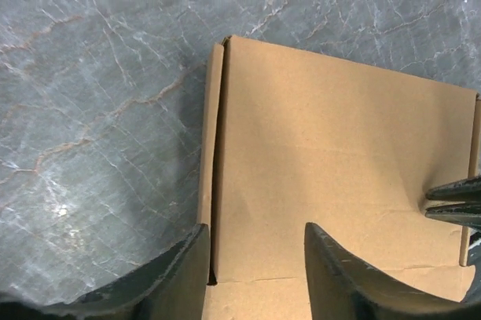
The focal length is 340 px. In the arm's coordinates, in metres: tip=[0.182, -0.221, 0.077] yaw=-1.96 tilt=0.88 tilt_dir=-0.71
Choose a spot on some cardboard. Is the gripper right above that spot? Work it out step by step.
Cardboard: pixel (336, 135)
Spot straight below the gripper: (232, 220)
Gap right in the image: about 0.066 m
Gap up in the image: about 0.048 m
Image right, in the arm's axes = (cos(yaw), sin(yaw)) = (cos(-1.96), sin(-1.96)) = (-0.379, -0.925)
Image up, in the arm's axes = (-sin(yaw), cos(yaw)) = (0.925, -0.379)
Move = gap right * image right + gap up * image up = 0.066 * (-0.379, -0.925) + 0.048 * (0.925, -0.379) = (0.019, -0.079) m
Target = tip + move = (0.182, -0.221) + (0.019, -0.079) = (0.201, -0.300) m
Length of the move = sqrt(0.019^2 + (-0.079)^2) = 0.081 m
Lined up (within 0.02 m)? 0.081 >= 0.02, so no
